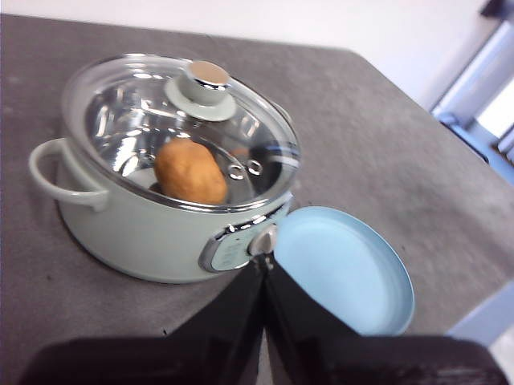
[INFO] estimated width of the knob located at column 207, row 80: 5.8 cm
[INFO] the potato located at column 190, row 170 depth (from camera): 37.1 cm
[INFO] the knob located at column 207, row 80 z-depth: 33.2 cm
